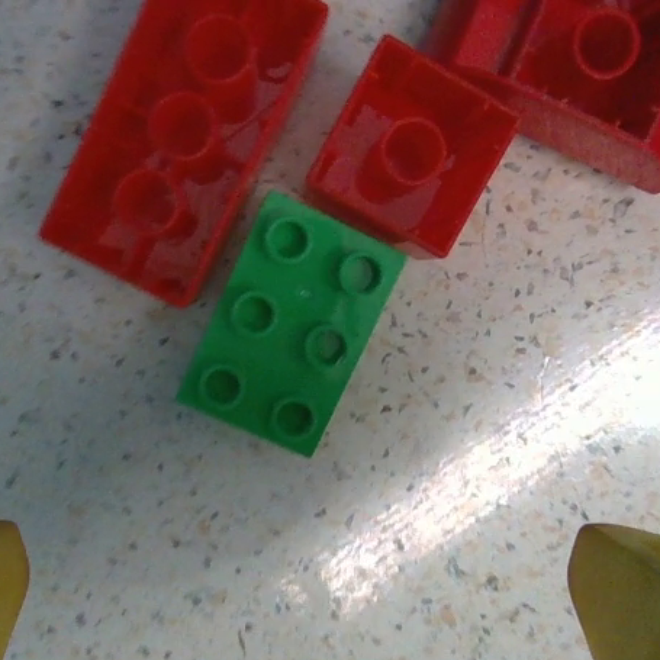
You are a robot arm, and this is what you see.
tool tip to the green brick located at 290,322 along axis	3.8 centimeters.
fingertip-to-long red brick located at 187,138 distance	8.0 centimeters.
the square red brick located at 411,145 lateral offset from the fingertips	Right by 2.3 centimeters.
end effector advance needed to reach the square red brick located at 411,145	5.1 centimeters.
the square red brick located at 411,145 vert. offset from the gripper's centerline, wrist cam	Up by 5.8 centimeters.
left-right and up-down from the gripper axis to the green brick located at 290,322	Left by 0.1 centimeters and up by 2.5 centimeters.
